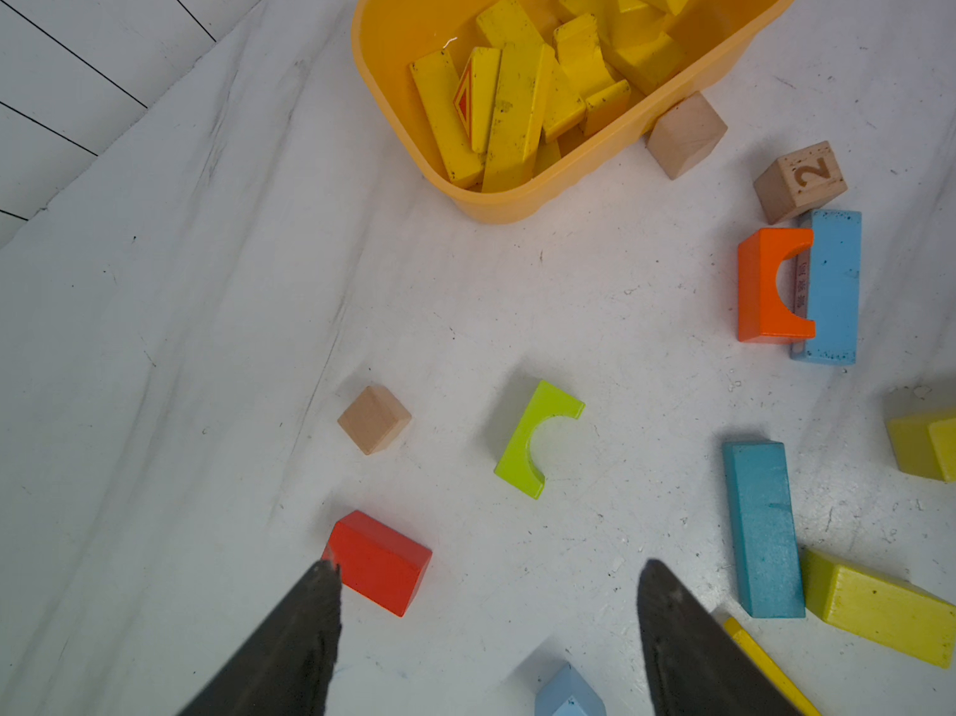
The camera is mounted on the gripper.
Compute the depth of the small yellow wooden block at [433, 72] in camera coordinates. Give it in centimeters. 29.2 centimetres
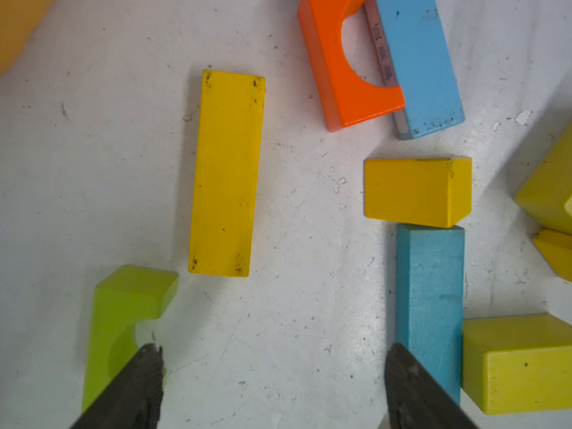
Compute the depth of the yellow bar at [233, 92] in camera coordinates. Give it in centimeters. 14.7 centimetres
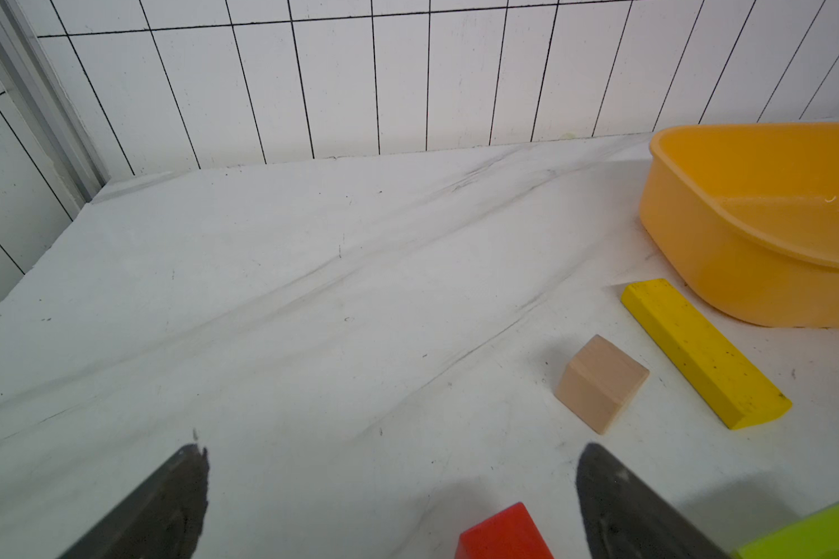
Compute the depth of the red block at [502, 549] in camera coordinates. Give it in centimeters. 13.7 centimetres
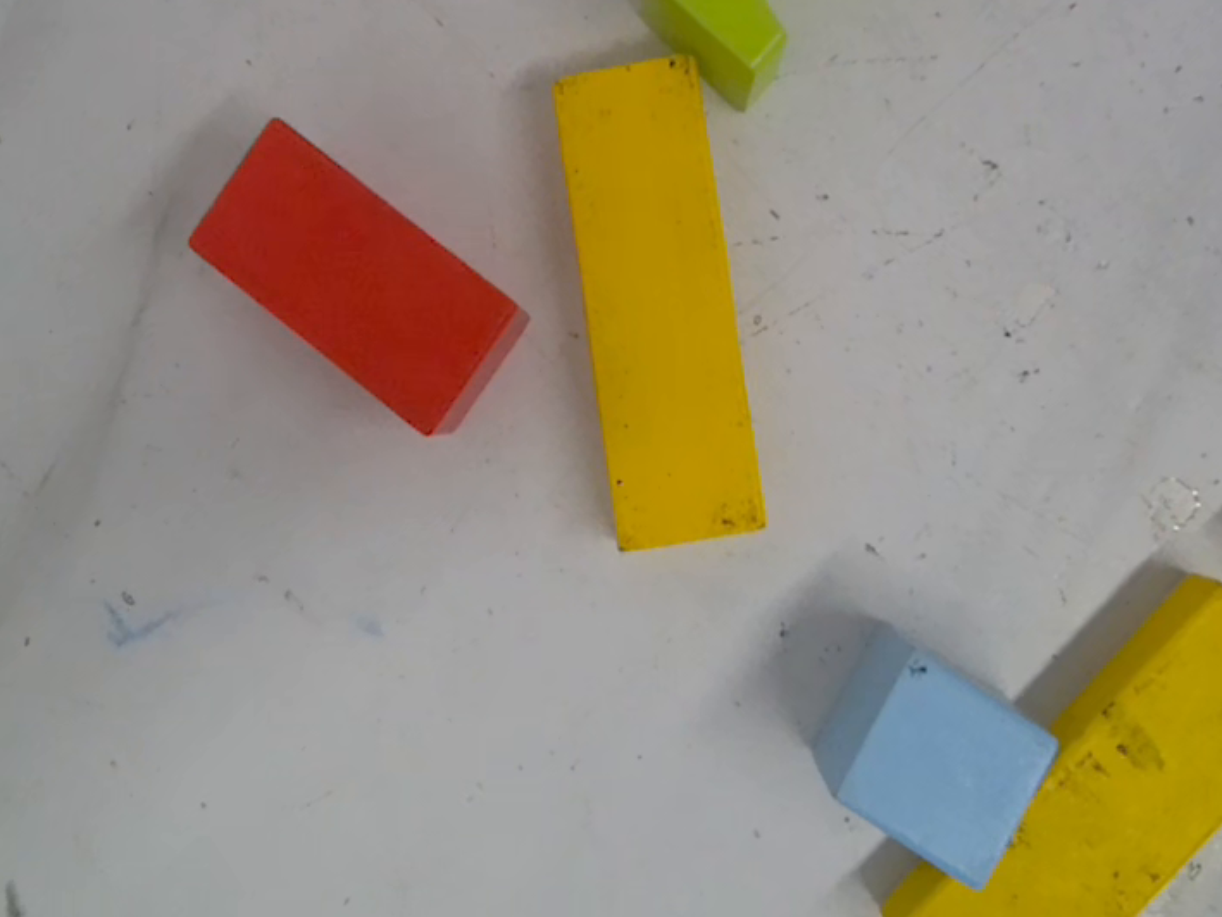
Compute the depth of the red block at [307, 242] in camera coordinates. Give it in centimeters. 22.1 centimetres
